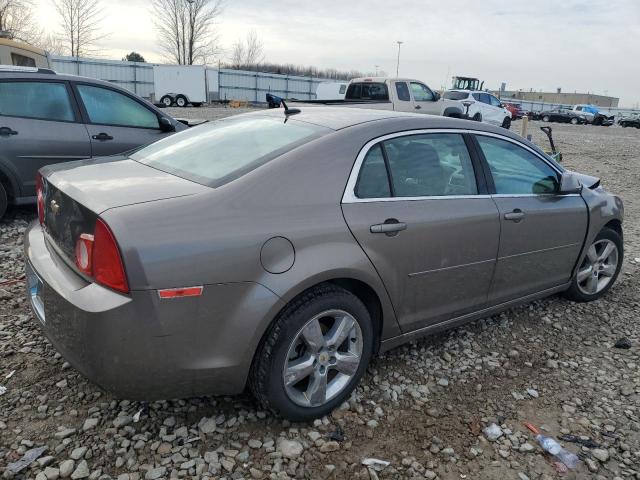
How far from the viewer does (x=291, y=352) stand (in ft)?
8.04

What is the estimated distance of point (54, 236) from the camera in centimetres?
250

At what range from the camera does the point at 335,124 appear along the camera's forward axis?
2826 millimetres

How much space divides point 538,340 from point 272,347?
2298 mm

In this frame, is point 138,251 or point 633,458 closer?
point 138,251

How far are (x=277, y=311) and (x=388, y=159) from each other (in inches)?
43.0

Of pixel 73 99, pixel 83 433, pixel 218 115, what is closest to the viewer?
pixel 83 433

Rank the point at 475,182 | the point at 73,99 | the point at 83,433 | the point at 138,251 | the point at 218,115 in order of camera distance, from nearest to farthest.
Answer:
the point at 138,251
the point at 83,433
the point at 475,182
the point at 73,99
the point at 218,115

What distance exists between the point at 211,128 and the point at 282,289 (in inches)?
59.5

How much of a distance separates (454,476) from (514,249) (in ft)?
5.27

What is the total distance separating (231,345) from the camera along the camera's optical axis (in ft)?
7.32

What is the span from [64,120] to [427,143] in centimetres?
431

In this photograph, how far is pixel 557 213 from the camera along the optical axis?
3674 mm

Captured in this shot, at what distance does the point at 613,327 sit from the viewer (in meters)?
4.03

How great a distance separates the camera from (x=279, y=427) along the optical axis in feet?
8.44

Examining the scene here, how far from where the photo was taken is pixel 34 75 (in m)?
5.41

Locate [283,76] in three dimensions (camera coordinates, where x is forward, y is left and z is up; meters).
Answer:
(39.66, 2.86, 12.81)

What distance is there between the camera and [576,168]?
12.7 meters

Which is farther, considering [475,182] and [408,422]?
[475,182]

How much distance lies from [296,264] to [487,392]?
1545mm

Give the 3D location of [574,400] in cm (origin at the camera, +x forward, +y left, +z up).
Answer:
(301, -151, -95)

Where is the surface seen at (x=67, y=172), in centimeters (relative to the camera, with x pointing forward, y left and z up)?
(271, 135, 36)

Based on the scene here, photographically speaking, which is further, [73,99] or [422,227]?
[73,99]
